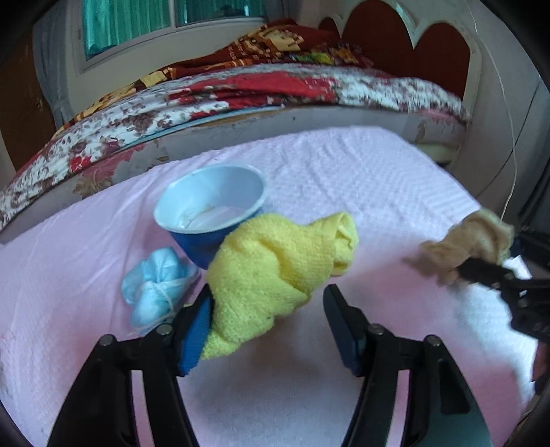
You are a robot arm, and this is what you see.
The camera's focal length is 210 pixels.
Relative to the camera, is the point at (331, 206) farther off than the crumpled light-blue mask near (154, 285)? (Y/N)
Y
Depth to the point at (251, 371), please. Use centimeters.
About 10.9 centimeters.
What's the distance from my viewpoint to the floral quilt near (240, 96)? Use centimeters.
It's roughly 30.8 centimeters from the lens.
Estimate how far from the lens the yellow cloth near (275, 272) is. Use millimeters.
Approximately 99 millimeters.
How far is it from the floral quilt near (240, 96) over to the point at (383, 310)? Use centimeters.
Best guess: 37.0 centimeters.
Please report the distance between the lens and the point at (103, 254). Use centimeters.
The point at (103, 254) sits about 17.2 centimeters away.
